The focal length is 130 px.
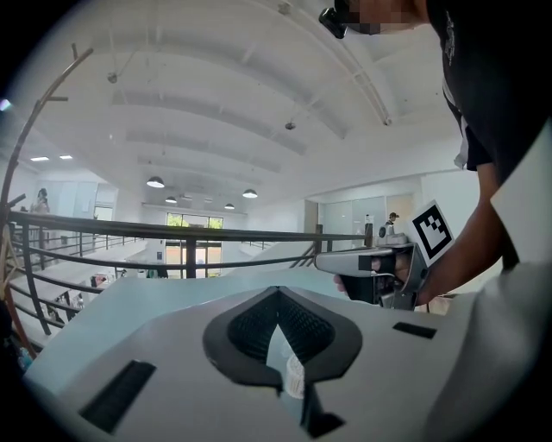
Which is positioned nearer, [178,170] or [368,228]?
[368,228]

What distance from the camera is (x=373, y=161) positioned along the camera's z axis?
2547 millimetres

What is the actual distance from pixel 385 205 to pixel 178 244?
8864 mm

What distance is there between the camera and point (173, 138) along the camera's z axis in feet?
9.825

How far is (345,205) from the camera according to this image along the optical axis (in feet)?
15.650

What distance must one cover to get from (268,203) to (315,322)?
5.417 metres

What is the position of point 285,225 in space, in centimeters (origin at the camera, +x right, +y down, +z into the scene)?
(36.2, 18.5, 509.0)

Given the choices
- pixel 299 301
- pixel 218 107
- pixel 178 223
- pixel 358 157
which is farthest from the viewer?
pixel 178 223

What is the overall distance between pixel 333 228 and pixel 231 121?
5.030m

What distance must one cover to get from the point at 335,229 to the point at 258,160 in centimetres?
396.3

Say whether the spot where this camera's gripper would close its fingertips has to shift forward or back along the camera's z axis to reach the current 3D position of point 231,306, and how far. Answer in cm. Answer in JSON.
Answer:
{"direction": "back", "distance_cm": 3.6}

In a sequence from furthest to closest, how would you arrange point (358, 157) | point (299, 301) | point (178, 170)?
point (178, 170), point (358, 157), point (299, 301)

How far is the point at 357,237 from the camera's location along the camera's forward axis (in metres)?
2.019

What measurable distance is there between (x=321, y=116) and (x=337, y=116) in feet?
1.441

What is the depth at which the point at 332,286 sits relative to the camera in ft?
2.053

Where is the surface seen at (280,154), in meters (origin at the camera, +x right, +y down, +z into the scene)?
(0.165, -2.246, 4.085)

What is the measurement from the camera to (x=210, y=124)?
2.862 metres

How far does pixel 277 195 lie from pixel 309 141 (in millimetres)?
2324

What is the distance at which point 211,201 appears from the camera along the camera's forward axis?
598.9 cm

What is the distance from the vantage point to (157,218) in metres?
4.854

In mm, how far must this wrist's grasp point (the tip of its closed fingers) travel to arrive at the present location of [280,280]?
661

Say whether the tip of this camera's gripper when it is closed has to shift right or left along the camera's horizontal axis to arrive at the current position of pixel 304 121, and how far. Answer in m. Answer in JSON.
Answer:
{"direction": "right", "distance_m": 0.695}

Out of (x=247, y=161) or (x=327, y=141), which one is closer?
(x=327, y=141)

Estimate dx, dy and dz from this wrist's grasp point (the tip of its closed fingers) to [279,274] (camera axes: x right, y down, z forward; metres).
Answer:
(0.019, 0.303, 0.728)

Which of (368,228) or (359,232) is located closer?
(368,228)

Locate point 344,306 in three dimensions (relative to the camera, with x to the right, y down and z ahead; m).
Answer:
(0.044, 0.055, 0.069)

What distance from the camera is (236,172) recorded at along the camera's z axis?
4888 millimetres
